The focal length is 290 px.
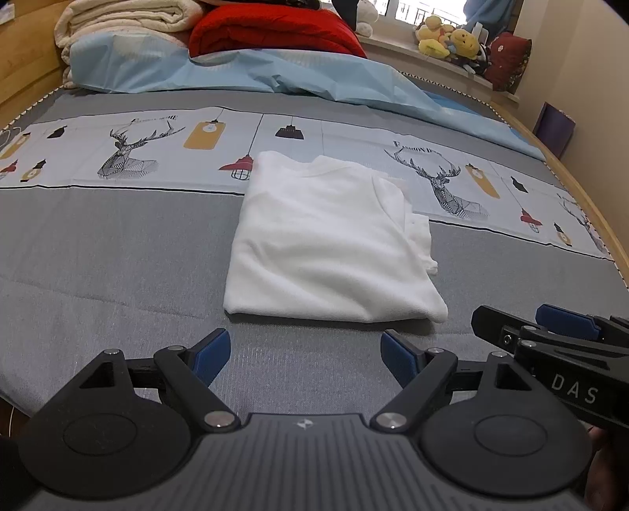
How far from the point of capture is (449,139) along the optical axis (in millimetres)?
713

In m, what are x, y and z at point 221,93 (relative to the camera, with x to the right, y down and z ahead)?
(-0.240, -0.470, 0.685)

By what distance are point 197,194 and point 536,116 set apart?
5.479 feet

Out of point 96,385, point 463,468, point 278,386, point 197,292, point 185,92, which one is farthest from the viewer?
point 185,92

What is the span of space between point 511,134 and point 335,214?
1.083m

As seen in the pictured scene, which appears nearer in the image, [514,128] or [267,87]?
[267,87]

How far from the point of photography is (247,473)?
0.143ft

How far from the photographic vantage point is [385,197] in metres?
0.388

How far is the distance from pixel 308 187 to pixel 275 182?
4.5 centimetres

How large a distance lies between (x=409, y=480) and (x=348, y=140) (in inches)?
24.32

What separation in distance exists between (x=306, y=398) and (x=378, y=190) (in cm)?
28.5

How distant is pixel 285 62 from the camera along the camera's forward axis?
70.3 cm

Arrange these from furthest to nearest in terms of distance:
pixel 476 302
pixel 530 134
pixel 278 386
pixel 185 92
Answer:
1. pixel 530 134
2. pixel 185 92
3. pixel 476 302
4. pixel 278 386

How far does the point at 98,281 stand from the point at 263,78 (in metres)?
0.708

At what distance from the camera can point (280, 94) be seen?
718 mm

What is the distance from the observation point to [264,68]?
0.704m

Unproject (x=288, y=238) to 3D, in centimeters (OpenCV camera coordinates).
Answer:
(-2.2, -2.8, 31.4)

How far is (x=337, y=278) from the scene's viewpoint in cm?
29.9

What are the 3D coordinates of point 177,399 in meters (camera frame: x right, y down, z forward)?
(-0.036, 0.037, 0.069)

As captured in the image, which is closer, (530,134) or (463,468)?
(463,468)

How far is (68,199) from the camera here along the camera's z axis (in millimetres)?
362

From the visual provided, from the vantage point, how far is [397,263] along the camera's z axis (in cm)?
31.3
